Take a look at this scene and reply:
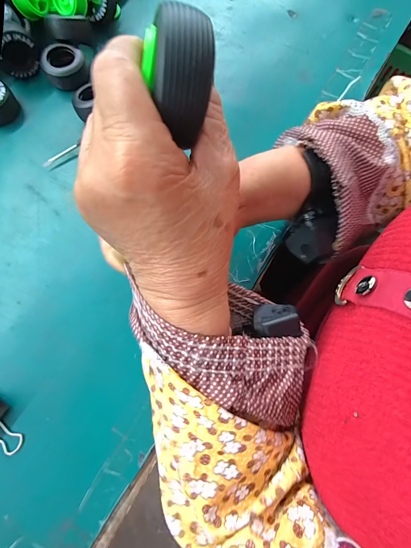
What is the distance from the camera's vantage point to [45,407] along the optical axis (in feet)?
0.779

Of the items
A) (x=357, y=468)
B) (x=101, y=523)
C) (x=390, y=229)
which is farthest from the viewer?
(x=101, y=523)

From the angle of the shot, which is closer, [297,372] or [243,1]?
[297,372]

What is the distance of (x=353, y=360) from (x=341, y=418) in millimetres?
32

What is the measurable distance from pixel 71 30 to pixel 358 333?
43.5cm

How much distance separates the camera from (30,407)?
23.8 centimetres

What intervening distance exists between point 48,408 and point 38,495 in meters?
0.064

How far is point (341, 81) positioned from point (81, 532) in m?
0.528

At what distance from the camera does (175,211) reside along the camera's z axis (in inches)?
4.34

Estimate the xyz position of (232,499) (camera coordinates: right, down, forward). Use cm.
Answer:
(1.6, 13.2, 15.8)

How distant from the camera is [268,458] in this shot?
0.524ft

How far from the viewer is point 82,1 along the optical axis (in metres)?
0.313

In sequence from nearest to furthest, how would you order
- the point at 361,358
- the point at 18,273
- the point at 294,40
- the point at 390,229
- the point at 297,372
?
the point at 361,358, the point at 297,372, the point at 390,229, the point at 18,273, the point at 294,40

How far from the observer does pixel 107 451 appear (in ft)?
0.752

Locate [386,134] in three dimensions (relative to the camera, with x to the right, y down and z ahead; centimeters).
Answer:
(13.3, -10.2, 19.8)

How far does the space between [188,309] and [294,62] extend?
0.365 metres

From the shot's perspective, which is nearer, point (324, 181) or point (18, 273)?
point (324, 181)

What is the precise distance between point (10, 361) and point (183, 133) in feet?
0.834

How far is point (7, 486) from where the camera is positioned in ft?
0.724

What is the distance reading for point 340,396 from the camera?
0.484 ft

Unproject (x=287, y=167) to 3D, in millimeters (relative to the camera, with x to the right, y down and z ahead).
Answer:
(60, -78, 196)

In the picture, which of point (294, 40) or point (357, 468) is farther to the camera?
point (294, 40)

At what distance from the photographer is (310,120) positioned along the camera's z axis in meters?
0.230
